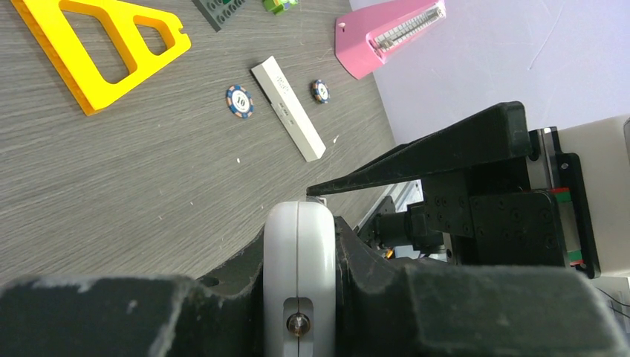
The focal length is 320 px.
Please report the distance between the lens and the surface at 305,219. Report lengths in mm. Return JSON.
=> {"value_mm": 78}
Tell me how far it is between the surface at 325,100 and the surface at 305,219. Report lengths in mm. Return JSON.
=> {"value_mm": 476}
Which has the larger distance to the camera, the surface at 131,210 or the surface at 221,79? Return JSON.
=> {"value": "surface at 221,79"}
What's the z-distance of the surface at 117,97 from the camera in mm? Return JSON.
=> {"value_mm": 254}
Distance between the surface at 221,79 and the surface at 140,130 please
Report lengths in mm. Return JSON.
=> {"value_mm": 124}
Measure how far the surface at 117,97 and the surface at 131,210 are from each other. Report lengths in mm. Return JSON.
=> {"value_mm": 91}
Tell me the distance from the viewpoint to the surface at 284,259. Report lengths in mm. Return JSON.
=> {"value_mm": 76}
Which is at less depth: the surface at 325,100 or the surface at 140,130? Return JSON.
=> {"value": "surface at 140,130"}
